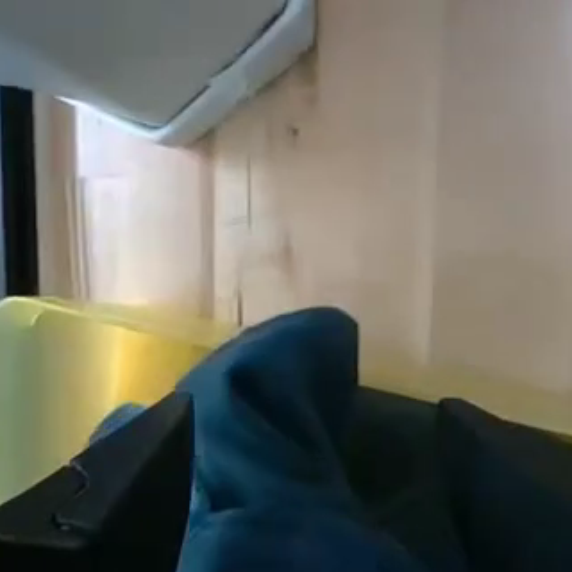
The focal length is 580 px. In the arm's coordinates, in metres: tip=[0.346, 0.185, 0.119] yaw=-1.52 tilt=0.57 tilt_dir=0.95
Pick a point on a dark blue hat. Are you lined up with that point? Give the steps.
Dark blue hat: pixel (276, 386)
Going straight down, the gripper lands at: (445, 379)
Gap right in the picture ≈ -0.017 m
Gap up in the picture ≈ 0.007 m
Picture right, in the arm's axes = (cos(yaw), sin(yaw)) = (cos(-1.52), sin(-1.52)) = (0.051, -0.999)
Picture up, in the arm's axes = (-sin(yaw), cos(yaw)) = (0.999, 0.051)
Move = gap right × picture right + gap up × picture up = -0.017 × (0.051, -0.999) + 0.007 × (0.999, 0.051) = (0.006, 0.017) m
New position = tip + move = (0.346, 0.185) + (0.006, 0.017) = (0.352, 0.202) m
Length of the move = √(0.006² + 0.017²) = 0.018 m
Lined up (within 0.02 m)? 0.018 < 0.02, so yes
